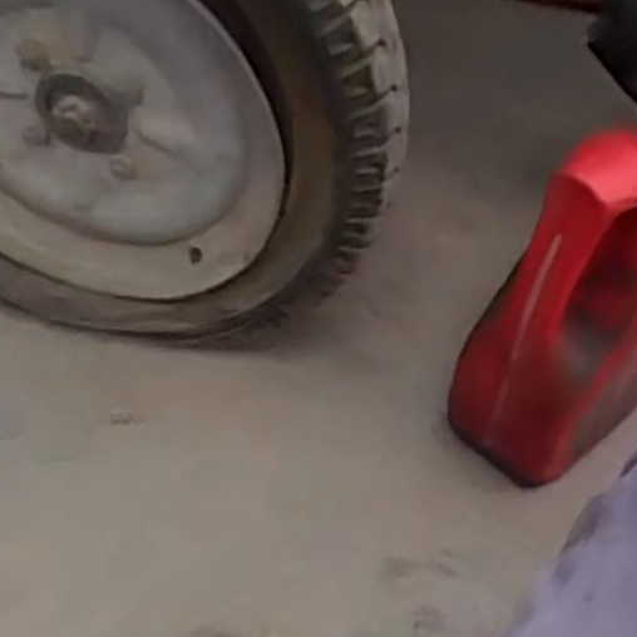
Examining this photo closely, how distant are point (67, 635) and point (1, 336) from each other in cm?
28.3

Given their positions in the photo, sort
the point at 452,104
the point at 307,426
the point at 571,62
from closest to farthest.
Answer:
the point at 307,426
the point at 452,104
the point at 571,62

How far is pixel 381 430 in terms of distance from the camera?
2.692 ft

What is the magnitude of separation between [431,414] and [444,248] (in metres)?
0.16

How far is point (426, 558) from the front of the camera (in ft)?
2.44

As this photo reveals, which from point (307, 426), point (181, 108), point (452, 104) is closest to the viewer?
point (181, 108)

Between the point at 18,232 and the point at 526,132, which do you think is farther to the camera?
the point at 526,132

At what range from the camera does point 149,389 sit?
83.0cm

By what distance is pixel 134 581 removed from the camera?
723 mm

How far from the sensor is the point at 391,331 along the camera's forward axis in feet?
2.79

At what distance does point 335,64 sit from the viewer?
0.63 m

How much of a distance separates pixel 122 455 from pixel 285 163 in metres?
0.27

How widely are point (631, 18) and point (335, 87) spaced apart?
0.30 metres

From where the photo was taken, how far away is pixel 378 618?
2.290 feet

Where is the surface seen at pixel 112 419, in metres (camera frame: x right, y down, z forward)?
(-0.168, 0.083, 0.813)

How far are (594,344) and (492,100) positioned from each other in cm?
58.2

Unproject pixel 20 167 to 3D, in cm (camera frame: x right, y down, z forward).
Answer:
(-23.8, -12.0, 81.3)

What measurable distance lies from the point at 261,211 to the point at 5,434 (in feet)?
0.90

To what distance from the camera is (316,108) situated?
65.3cm

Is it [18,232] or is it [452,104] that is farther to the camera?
[452,104]

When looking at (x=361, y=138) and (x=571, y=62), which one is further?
(x=571, y=62)

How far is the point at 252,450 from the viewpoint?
0.79 meters

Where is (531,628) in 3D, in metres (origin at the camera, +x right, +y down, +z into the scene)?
(0.075, 0.109, 0.340)
